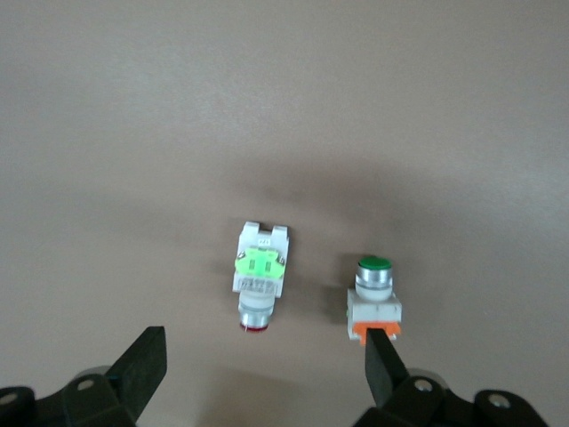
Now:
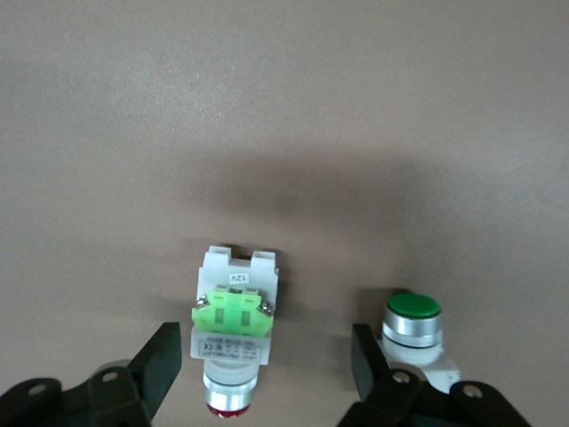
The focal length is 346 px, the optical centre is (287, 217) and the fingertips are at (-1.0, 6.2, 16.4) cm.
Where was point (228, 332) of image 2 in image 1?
[256, 275]
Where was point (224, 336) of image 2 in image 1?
[254, 277]
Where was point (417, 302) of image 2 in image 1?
[377, 261]
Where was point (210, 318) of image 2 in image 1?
[246, 265]
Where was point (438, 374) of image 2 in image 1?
[388, 307]
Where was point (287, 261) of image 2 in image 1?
[295, 233]
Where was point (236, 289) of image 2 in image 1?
[262, 248]
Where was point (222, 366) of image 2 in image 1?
[252, 297]
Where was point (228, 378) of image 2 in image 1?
[255, 305]
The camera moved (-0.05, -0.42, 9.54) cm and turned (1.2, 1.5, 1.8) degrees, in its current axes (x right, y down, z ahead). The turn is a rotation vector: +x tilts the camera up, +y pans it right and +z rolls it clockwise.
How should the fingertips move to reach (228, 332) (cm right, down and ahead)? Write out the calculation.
In image 1: (256, 275)
Lens distortion: small
Without the rotation = (256, 275) rotated by (-1.2, -1.5, -1.8) degrees = (249, 284)
Disparity in y = 284 − 332 = -48 px
Pixels from centre = 284 − 217 = 67 px
Depth = (focal length × move down − pixels from centre × move ahead) / disparity = (346 × (-0.42) − 67 × 9.54) / (-48) = (-145.32 − 639.18) / (-48) = -784.5 / (-48) = 16.3 cm
Right of the camera = (x − centre x) × depth / focal length = (228 − 287) × 16.3 / 346 = -2.8 cm
Down from the camera = (y − centre y) × depth / focal length = (332 − 217) × 16.3 / 346 = 5.4 cm
From the fingertips = (right, down, depth) − fingertips = (-2.8, 5.4, 16.3) − (-1.0, 6.2, 16.4) = (-1.8, -0.8, -0.1) cm
Would the fingertips close on that exact spot? yes
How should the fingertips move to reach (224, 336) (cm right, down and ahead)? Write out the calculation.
In image 1: (254, 277)
Lens distortion: small
Without the rotation = (254, 277) rotated by (-1.2, -1.5, -1.8) degrees = (247, 286)
Disparity in y = 286 − 336 = -50 px
Pixels from centre = 286 − 217 = 69 px
Depth = (focal length × move down − pixels from centre × move ahead) / disparity = (346 × (-0.42) − 69 × 9.54) / (-50) = (-145.32 − 658.26) / (-50) = -803.58 / (-50) = 16.1 cm
Right of the camera = (x − centre x) × depth / focal length = (224 − 287) × 16.1 / 346 = -2.9 cm
Down from the camera = (y − centre y) × depth / focal length = (336 − 217) × 16.1 / 346 = 5.5 cm
From the fingertips = (right, down, depth) − fingertips = (-2.9, 5.5, 16.1) − (-1.0, 6.2, 16.4) = (-1.9, -0.7, -0.3) cm
Would the fingertips close on that exact spot? yes
